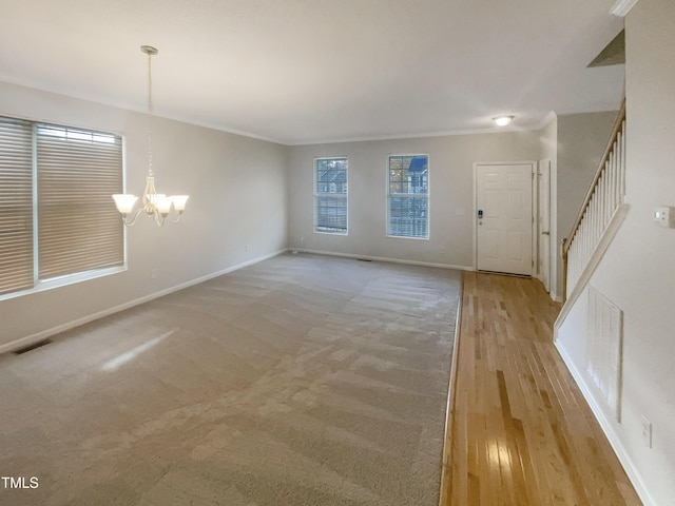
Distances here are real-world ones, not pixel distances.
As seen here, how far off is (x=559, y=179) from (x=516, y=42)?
2.79 m

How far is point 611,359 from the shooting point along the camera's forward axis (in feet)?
7.04

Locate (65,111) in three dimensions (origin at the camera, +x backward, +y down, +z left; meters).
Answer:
(-3.67, -1.50, 2.87)

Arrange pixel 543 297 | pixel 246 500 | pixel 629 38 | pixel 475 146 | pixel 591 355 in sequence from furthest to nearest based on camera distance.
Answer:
1. pixel 475 146
2. pixel 543 297
3. pixel 591 355
4. pixel 629 38
5. pixel 246 500

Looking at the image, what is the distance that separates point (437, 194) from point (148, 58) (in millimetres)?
5092

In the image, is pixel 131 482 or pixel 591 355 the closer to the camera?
pixel 131 482

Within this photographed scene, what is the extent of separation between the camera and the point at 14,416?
2.28 m

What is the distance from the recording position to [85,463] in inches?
74.3

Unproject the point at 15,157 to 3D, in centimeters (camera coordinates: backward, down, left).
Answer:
(-332, -91, 308)

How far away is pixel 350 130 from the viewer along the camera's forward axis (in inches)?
243

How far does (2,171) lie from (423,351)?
14.0 ft

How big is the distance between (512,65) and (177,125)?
4323 mm

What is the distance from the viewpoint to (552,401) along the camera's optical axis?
2521mm

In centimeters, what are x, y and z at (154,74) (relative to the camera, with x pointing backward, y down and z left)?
(-322, -166, 170)

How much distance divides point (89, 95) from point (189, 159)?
1.54 meters

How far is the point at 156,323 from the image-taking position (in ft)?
12.8

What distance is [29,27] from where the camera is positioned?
7.65ft

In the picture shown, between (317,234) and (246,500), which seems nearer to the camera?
(246,500)

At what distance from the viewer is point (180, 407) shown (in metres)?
2.39

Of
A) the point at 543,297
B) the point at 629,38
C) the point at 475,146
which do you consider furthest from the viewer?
the point at 475,146

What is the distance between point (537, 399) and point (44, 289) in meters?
4.66

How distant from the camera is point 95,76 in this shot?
3271mm

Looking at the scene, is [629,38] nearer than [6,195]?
Yes
